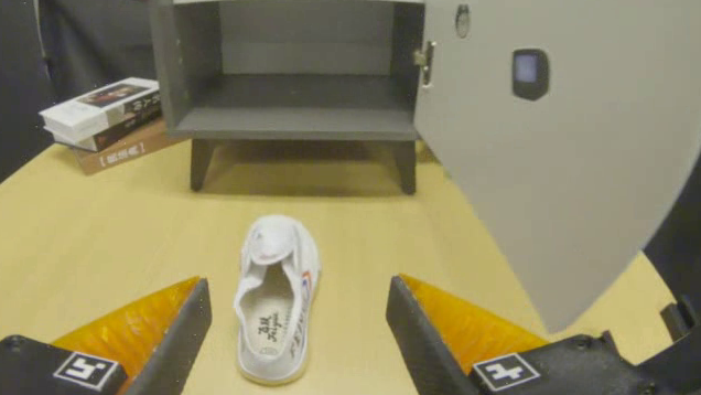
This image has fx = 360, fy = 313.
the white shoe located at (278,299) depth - 14.1 in
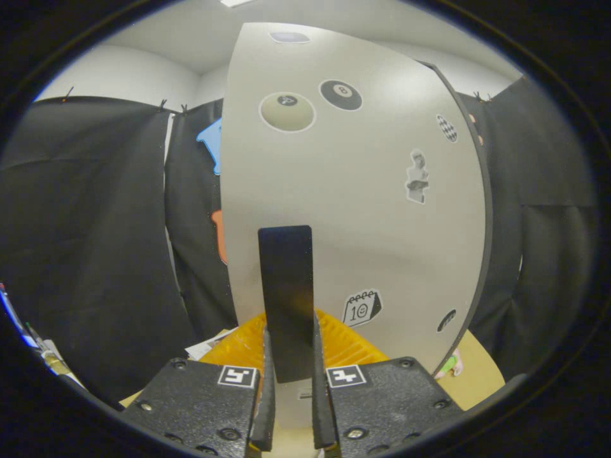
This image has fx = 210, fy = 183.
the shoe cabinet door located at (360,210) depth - 7.1 in
